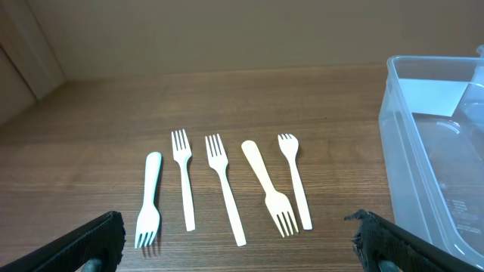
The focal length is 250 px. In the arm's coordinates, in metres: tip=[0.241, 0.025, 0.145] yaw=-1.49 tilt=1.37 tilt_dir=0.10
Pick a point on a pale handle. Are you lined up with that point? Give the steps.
Pale handle: pixel (249, 146)
Going straight down, the gripper lands: below the image
Offset right in the image ≈ -0.001 m
Offset up in the image ≈ 0.230 m
Image right, in the arm's axes = (cos(yaw), sin(yaw)) = (cos(-1.49), sin(-1.49)) = (0.081, -0.997)
Image up, in the arm's axes = (-sin(yaw), cos(yaw)) = (0.997, 0.081)
Move = offset right × image right + offset up × image up = -0.001 × (0.081, -0.997) + 0.230 × (0.997, 0.081) = (0.229, 0.020) m
Goal = tip + move = (0.241, 0.025) + (0.229, 0.020) = (0.470, 0.045) m
Distance to move = √(0.229² + 0.020²) = 0.230 m
Lined up (within 0.02 m)? 0.230 ≥ 0.02, so no
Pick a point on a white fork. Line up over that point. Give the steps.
White fork: pixel (182, 151)
Going straight down, the gripper lands: below the image
Offset right in the image ≈ -0.105 m
Offset up in the image ≈ 0.228 m
Image right, in the arm's axes = (cos(yaw), sin(yaw)) = (cos(-1.49), sin(-1.49)) = (0.081, -0.997)
Image up, in the arm's axes = (-sin(yaw), cos(yaw)) = (0.997, 0.081)
Move = offset right × image right + offset up × image up = -0.105 × (0.081, -0.997) + 0.228 × (0.997, 0.081) = (0.219, 0.123) m
Goal = tip + move = (0.241, 0.025) + (0.219, 0.123) = (0.460, 0.148) m
Distance to move = √(0.219² + 0.123²) = 0.251 m
Already lined up (within 0.02 m)? 0.251 ≥ 0.02, so no
